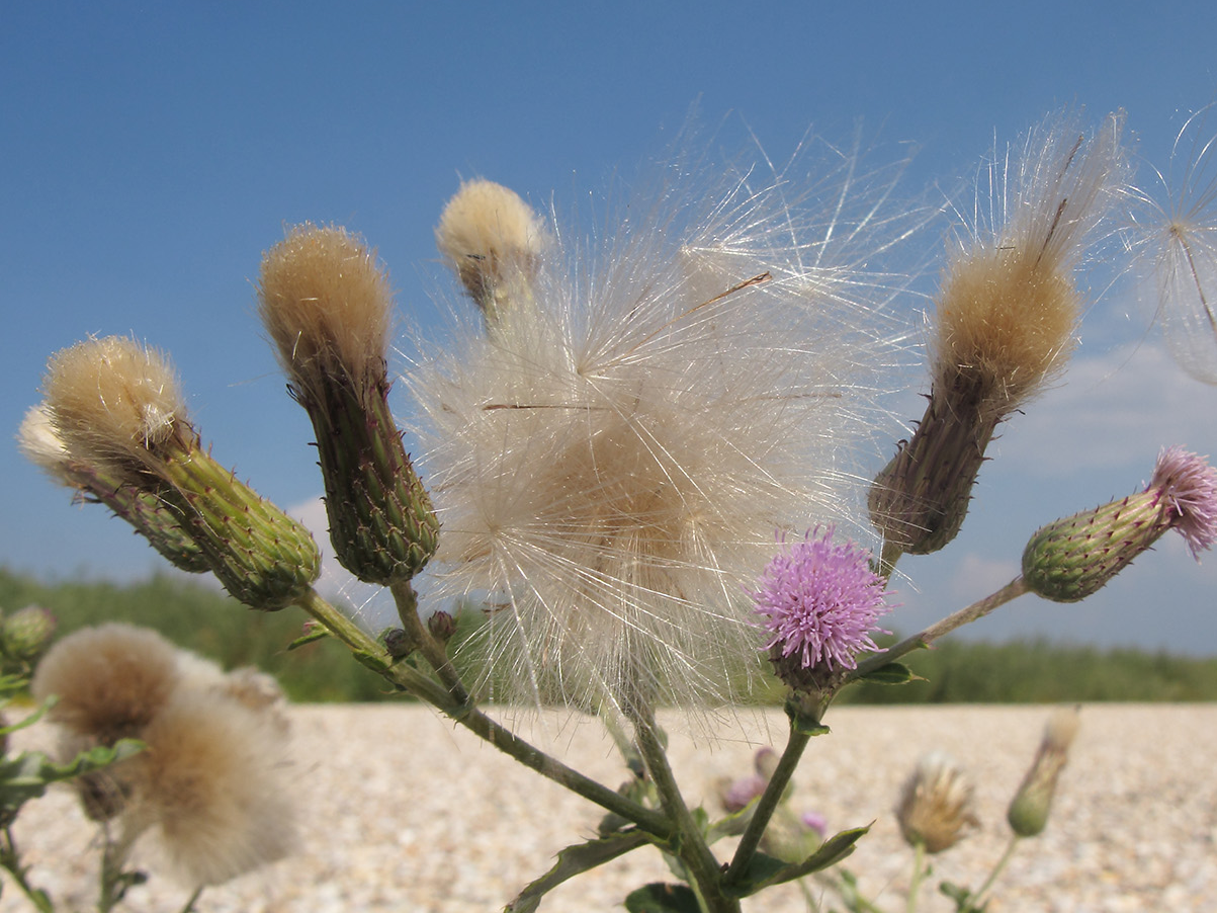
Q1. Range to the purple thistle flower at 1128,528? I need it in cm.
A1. About 11.6 cm from the camera.

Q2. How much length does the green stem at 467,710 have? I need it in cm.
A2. 3.4 cm end to end.

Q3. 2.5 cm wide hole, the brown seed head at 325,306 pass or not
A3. Yes.

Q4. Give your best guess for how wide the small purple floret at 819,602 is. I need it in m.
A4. It measures about 0.011 m.

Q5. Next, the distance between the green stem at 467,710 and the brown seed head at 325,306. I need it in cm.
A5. About 3.3 cm.

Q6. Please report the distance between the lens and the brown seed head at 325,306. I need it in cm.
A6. 9.3 cm.

